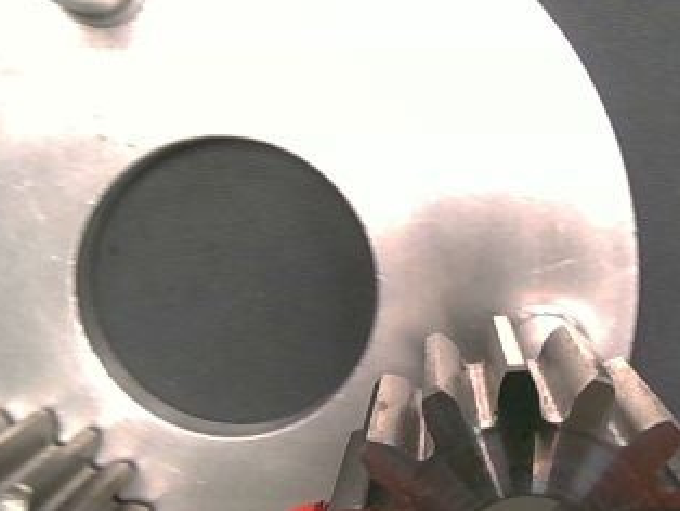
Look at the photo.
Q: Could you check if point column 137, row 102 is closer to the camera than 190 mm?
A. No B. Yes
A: B
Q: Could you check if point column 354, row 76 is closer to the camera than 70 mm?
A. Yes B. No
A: B
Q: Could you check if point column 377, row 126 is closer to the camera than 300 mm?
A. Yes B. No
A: A
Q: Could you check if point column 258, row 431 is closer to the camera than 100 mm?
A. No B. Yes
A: A
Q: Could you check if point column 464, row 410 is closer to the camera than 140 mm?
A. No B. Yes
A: B
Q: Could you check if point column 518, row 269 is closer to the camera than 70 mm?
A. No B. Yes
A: A
